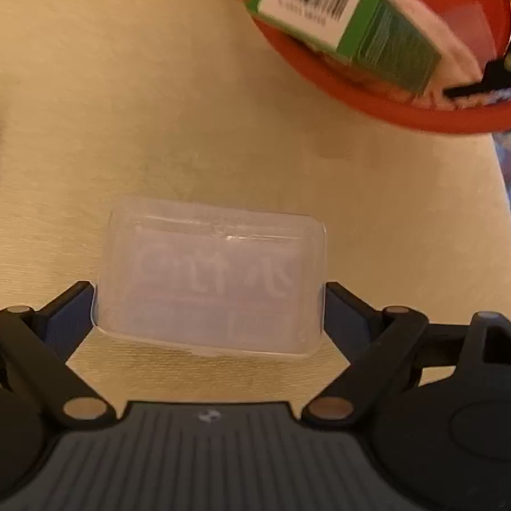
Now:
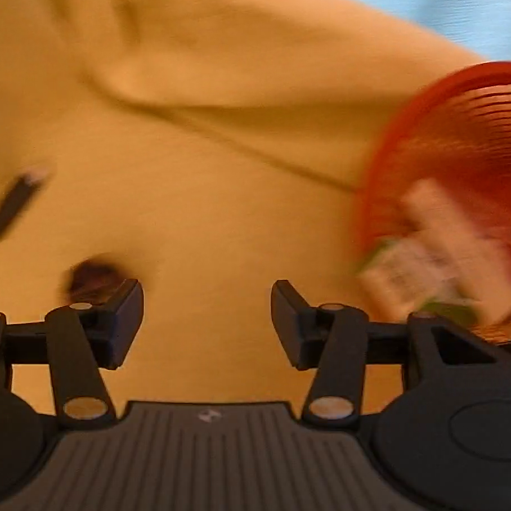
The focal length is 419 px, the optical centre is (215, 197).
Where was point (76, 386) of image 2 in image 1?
on the gripper
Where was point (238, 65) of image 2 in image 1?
out of view
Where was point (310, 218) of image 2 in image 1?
[185, 32]
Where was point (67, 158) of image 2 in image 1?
out of view
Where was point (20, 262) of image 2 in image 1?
out of view
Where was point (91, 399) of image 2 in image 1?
on the gripper
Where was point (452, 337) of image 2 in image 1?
on the gripper
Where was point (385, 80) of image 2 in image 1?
out of view
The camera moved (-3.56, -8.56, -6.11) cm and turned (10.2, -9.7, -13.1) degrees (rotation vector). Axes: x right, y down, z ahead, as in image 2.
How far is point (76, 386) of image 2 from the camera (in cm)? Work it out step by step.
Match in image 1: it moves with the camera, so can't triangulate
Estimated depth: about 6.6 cm
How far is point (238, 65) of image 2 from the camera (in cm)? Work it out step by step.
Match in image 1: out of view, so can't triangulate
Estimated depth: about 31.8 cm
